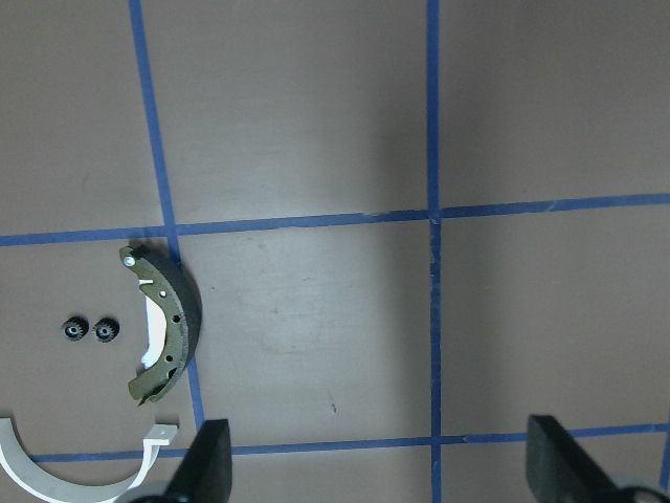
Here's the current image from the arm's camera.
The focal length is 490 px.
1. So how far away from us is pixel (12, 200) in this picture? Give it in centimeters. Just the number.
44.0
2. Estimate the distance from the camera to pixel (29, 331). Give it in centimeters. Just the number.
47.5
3. I want to know how far pixel (410, 68) is from the camera. Give it in centimeters. Just the number.
40.2
4. Can you tell how far pixel (188, 464) is from the camera? Give it in centimeters. Just the number.
11.9
5. Based on this photo, what's the distance between pixel (410, 68) and pixel (29, 331)? Give it in centimeters. Just the number.
43.5
6. distance camera pixel (395, 216)
Give it in centimeters. Just the number.
43.6
